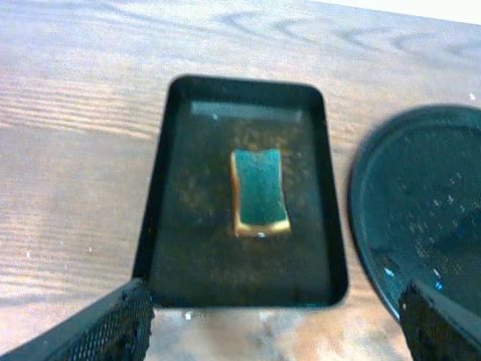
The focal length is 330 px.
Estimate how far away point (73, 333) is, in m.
0.063
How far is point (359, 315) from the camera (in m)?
0.313
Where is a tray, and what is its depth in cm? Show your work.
Pixel: (206, 267)
Edges: (149, 192), (334, 192)
Span in the image = 334 - 149 = 185 px
Physical span ≈ 19.1 cm
Distance from the camera = focal length × physical span / span in the image = 330 × 19.1 / 185 = 34.1 cm
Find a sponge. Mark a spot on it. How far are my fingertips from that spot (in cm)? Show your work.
Where the fingertips would meet: at (273, 296), depth ≈ 9.5 cm
Sponge: at (256, 166), depth ≈ 34.1 cm
Forward = object depth - fingertip depth = 34.1 - 9.5 = 24.6 cm
Right of the fingertips ≈ -2.1 cm
Down from the fingertips ≈ -4.9 cm
Total distance = √(forward² + right² + down²) = √(24.6² + (-2.1)² + (-4.9)²) = 25.2 cm
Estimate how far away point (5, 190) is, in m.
0.325
